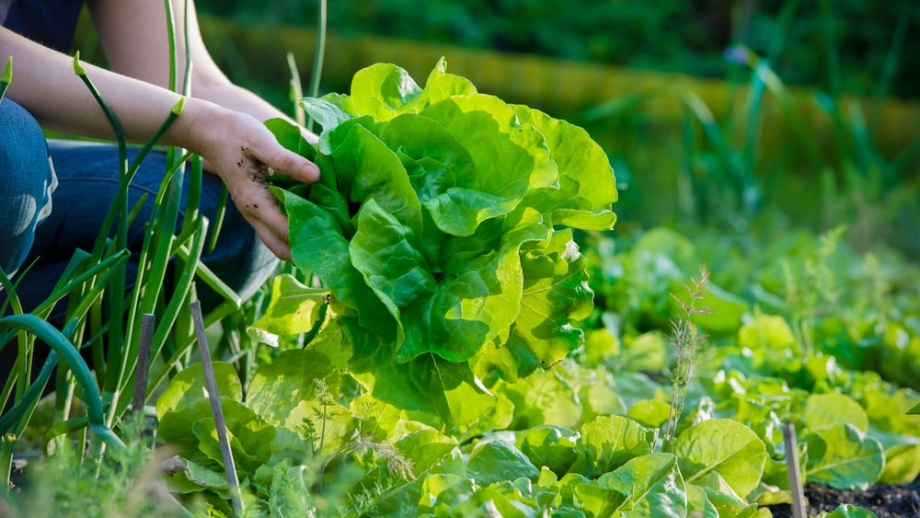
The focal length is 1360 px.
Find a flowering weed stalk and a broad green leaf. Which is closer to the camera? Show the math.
Flowering weed stalk: at (686, 345), depth: about 134.4 cm
Broad green leaf: at (332, 261), depth: about 122.0 cm
Compare the depths: 122.0 < 134.4
Closer: broad green leaf
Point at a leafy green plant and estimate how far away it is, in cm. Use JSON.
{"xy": [445, 235], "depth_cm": 127.5}
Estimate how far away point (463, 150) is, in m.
1.271
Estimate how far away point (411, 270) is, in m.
1.233
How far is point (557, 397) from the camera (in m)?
1.595
